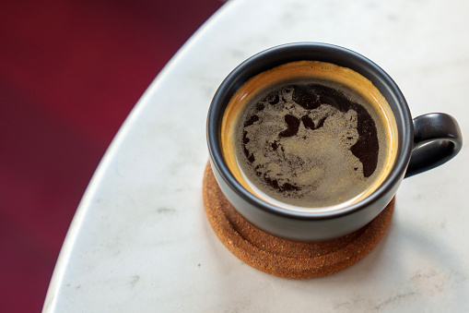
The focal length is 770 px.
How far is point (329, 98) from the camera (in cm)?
37.7
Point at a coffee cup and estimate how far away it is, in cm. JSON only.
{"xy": [317, 140], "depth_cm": 36.6}
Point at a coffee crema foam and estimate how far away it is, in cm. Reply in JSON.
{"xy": [310, 137], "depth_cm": 36.6}
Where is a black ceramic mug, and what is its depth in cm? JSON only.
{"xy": [346, 218], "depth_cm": 32.6}
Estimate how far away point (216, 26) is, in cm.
45.5
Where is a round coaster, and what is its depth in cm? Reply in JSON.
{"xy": [287, 249], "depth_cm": 37.9}
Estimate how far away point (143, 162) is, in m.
0.419
